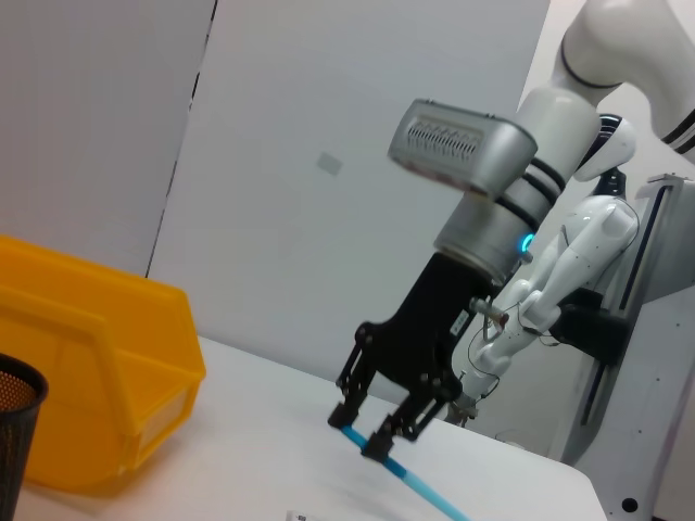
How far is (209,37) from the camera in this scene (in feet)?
2.80

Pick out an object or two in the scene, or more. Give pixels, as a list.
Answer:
- scissors (418, 486)

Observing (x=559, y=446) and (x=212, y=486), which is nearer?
(x=212, y=486)

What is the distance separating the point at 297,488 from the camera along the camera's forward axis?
52.5 centimetres

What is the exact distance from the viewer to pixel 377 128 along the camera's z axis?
83.3 cm

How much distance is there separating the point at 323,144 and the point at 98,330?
494 millimetres

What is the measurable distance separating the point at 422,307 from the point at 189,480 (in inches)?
8.54

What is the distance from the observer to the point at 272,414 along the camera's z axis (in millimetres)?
668

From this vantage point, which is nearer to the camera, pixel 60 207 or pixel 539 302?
pixel 60 207

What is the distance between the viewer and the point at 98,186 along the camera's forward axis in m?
0.87

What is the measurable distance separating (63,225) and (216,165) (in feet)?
0.72

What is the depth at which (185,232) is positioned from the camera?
0.87 m

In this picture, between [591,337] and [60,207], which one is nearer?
[60,207]

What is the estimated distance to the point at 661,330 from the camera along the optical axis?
189.2 centimetres

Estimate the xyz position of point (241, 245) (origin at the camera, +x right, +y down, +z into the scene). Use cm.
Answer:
(-12.9, -2.3, 86.4)

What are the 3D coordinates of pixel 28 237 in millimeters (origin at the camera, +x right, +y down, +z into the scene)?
(-411, -35, 883)

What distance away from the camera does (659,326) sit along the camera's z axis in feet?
6.21

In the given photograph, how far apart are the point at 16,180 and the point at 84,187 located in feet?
0.30
